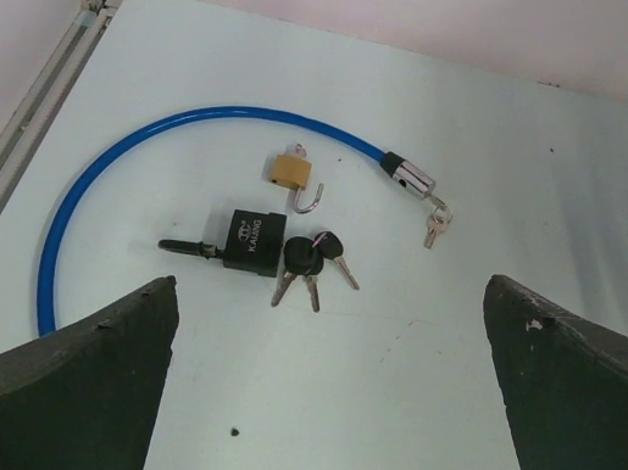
Camera-wise, the spot at (571, 410) or the spot at (467, 197), which is closer? Tell me briefly.

The spot at (571, 410), it seems.

Depth check: is the spot at (171, 160) in front of the spot at (327, 421) from the camera's point of view?

no

For the log: distance between the spot at (571, 410) and the spot at (161, 185)? (in cm) Answer in a sentence.

My estimate is 45.6 cm.

In this photo, does the spot at (434, 178) lie less than 40 cm from the point the shot was taken from?

no

Looking at this photo, is the spot at (161, 185) farther from the camera than the spot at (606, 409)?

yes

